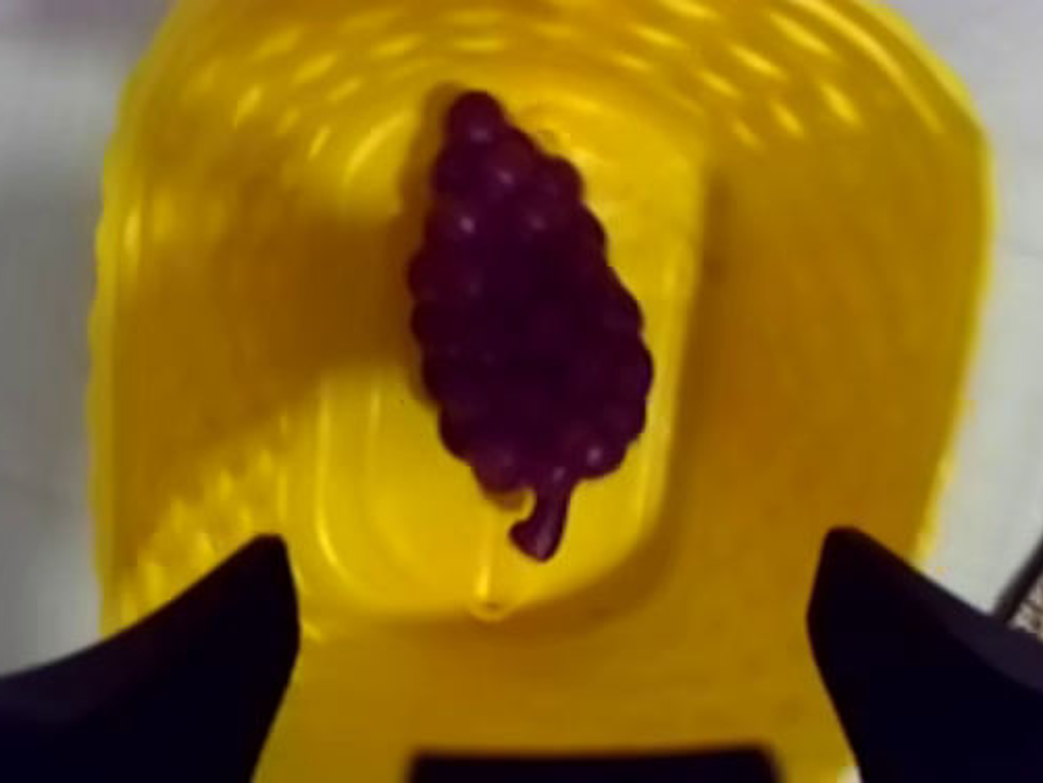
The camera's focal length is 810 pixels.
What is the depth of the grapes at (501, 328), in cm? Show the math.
Real size ≈ 6.7 cm
Opposite edges: (421, 365), (617, 276)
Size in the image = √((617 − 421)² + (365 − 276)²) = 215 px
Distance = focal length × real size ÷ size in the image = 810 × 6.7 ÷ 215 = 25.2 cm
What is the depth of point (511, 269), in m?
0.24
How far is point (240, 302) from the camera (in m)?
0.22
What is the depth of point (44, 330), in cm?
26.3
